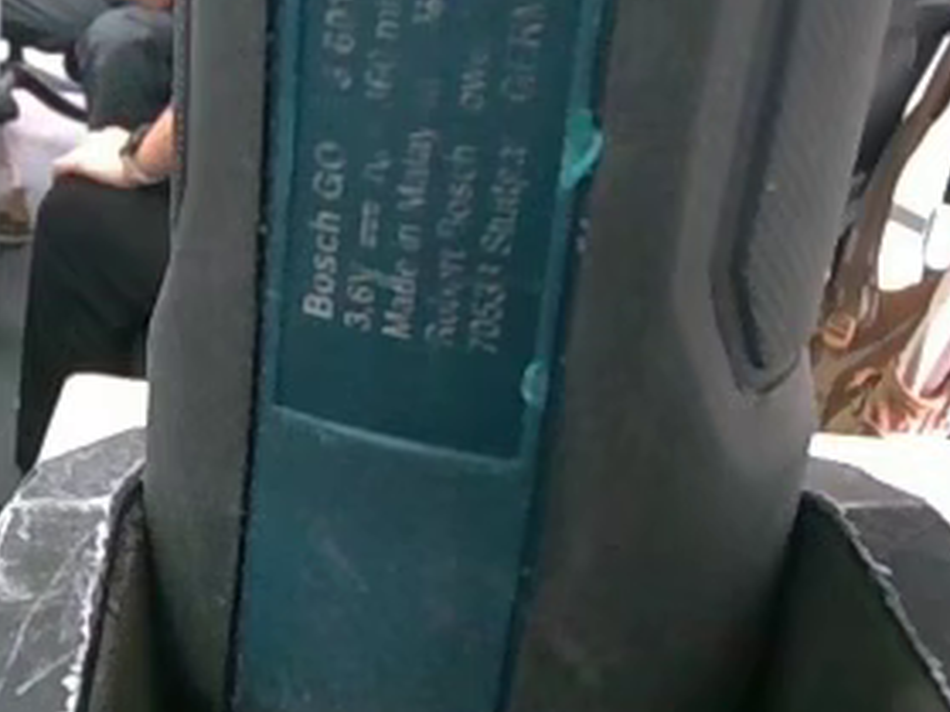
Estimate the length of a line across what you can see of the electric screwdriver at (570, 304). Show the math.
Real span ≈ 3.2 cm
Endpoints: (168, 284), (810, 317)
Span in the image = √((810 - 168)² + (317 - 284)²) = 643 px
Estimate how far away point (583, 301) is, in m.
0.059
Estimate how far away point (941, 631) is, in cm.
6.5
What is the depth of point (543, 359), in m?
0.060
